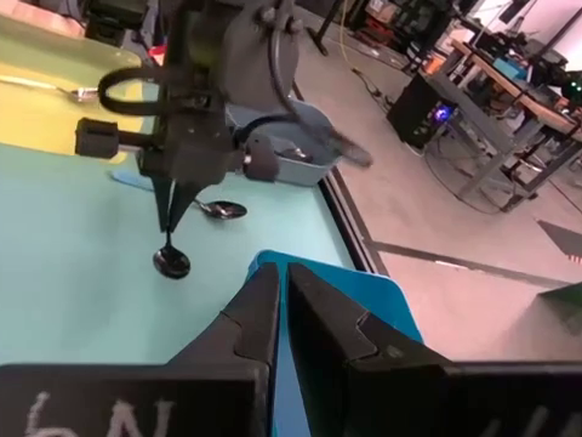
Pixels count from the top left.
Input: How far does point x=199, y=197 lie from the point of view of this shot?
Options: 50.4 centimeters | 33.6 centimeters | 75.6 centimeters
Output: 50.4 centimeters
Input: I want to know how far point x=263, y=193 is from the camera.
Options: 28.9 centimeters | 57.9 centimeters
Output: 57.9 centimeters
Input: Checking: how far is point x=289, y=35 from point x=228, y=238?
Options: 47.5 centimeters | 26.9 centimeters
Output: 26.9 centimeters
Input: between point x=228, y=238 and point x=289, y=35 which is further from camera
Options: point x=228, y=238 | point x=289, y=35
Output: point x=228, y=238
